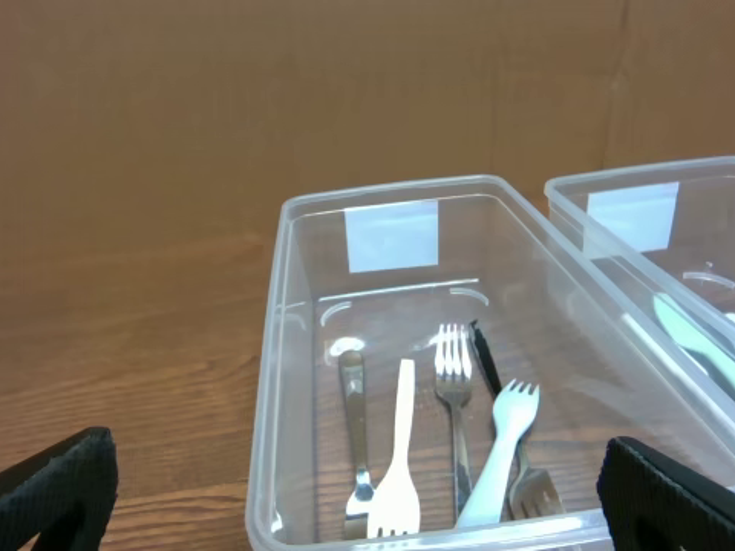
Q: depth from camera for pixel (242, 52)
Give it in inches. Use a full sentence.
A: In this image, the depth of pixel (242, 52) is roughly 20.3 inches.
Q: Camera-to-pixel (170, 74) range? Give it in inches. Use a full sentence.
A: The distance from the camera to pixel (170, 74) is 20.3 inches.
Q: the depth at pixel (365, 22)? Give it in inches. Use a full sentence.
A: The estimated depth of pixel (365, 22) from the camera is 20.4 inches.
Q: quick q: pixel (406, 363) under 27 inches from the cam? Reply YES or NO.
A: YES.
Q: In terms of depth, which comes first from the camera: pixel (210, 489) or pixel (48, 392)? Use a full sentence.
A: Between pixel (210, 489) and pixel (48, 392), the one that comes first in depth is pixel (210, 489).
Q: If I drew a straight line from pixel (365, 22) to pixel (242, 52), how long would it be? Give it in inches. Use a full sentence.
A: Pixel (365, 22) and pixel (242, 52) sit about 5.2 inches from each other.
